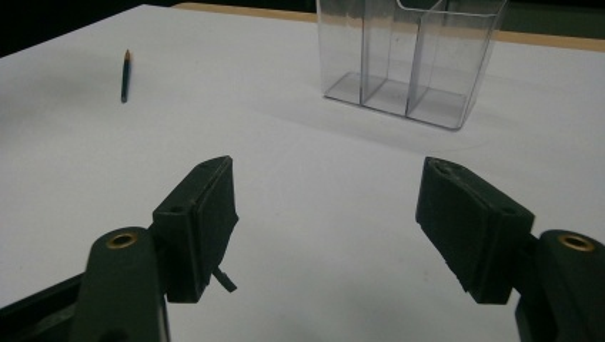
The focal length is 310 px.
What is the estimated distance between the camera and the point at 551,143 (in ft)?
0.725

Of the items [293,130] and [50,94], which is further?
[50,94]

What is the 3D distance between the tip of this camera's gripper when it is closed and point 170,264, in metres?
0.058

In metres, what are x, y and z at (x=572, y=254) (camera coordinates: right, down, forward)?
(0.054, 0.016, 0.061)

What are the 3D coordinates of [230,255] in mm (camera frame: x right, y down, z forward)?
(-41, 49, 180)

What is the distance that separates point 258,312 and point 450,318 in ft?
0.299

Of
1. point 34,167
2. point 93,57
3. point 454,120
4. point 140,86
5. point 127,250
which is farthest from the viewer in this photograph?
point 93,57

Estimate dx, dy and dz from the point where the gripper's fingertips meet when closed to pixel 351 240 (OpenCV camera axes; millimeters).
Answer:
(20, 31, 67)

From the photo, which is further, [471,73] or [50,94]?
[50,94]

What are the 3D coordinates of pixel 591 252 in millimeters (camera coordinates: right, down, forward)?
(58, 16, 61)

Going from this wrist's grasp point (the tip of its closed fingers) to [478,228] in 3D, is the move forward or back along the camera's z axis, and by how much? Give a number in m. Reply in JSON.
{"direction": "back", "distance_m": 0.038}

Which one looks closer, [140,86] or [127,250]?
[127,250]

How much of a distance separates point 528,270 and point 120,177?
0.258 meters

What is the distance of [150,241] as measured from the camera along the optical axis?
6.7 cm

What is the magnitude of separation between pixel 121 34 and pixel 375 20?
45.0cm

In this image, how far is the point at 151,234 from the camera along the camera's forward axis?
70 mm

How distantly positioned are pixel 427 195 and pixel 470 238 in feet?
0.071

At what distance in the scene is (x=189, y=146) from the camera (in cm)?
26.1

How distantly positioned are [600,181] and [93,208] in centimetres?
33.5

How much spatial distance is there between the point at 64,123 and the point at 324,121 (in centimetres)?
26.2

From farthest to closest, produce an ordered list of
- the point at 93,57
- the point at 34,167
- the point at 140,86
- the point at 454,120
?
the point at 93,57, the point at 140,86, the point at 34,167, the point at 454,120

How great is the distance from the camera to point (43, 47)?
477mm

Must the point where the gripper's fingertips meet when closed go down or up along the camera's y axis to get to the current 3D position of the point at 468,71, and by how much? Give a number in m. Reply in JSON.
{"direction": "up", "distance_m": 0.075}

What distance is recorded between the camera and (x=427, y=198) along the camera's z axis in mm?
97

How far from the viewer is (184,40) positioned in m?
0.449

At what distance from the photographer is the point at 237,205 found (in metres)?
0.207

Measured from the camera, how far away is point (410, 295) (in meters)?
0.153
